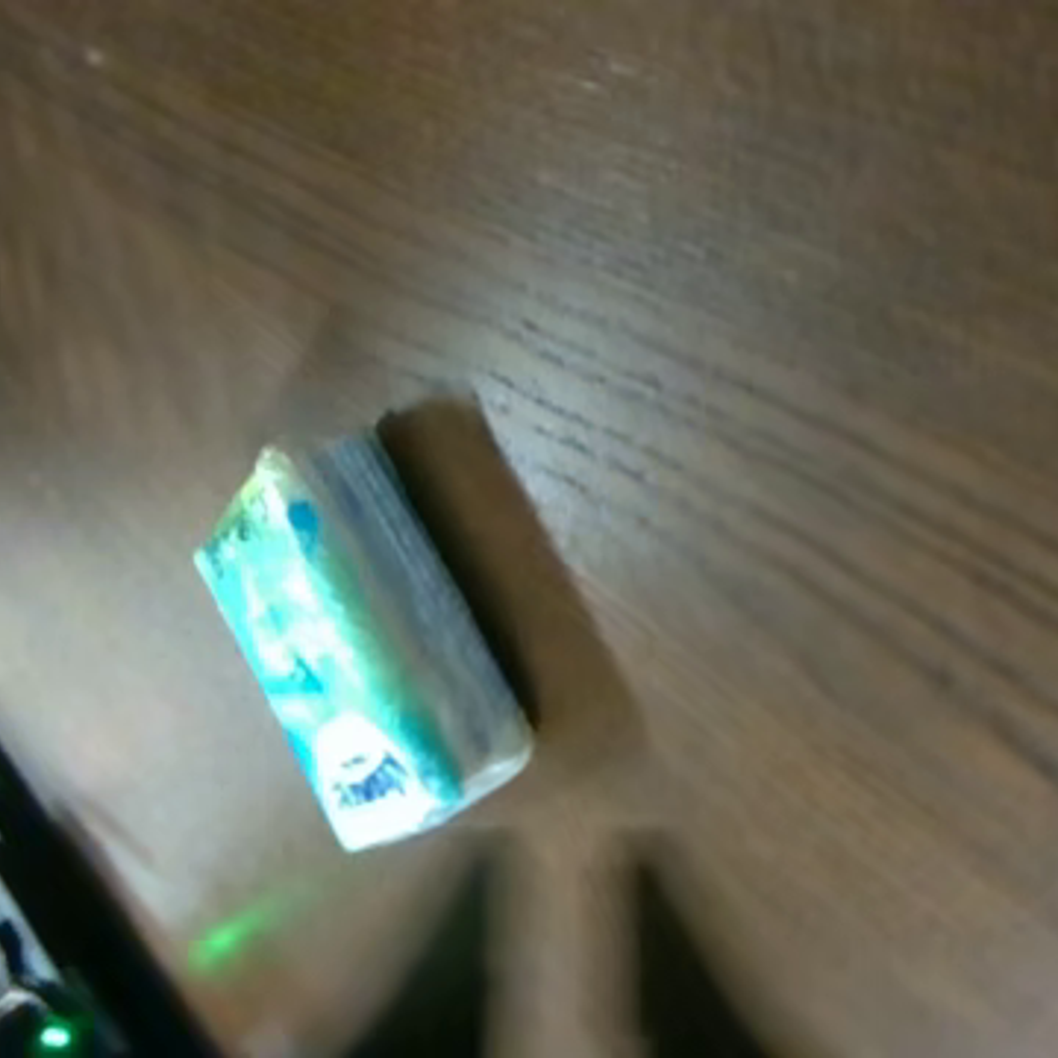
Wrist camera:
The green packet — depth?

The camera is 178 millimetres from the green packet.

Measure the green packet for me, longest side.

Around 77 millimetres long.

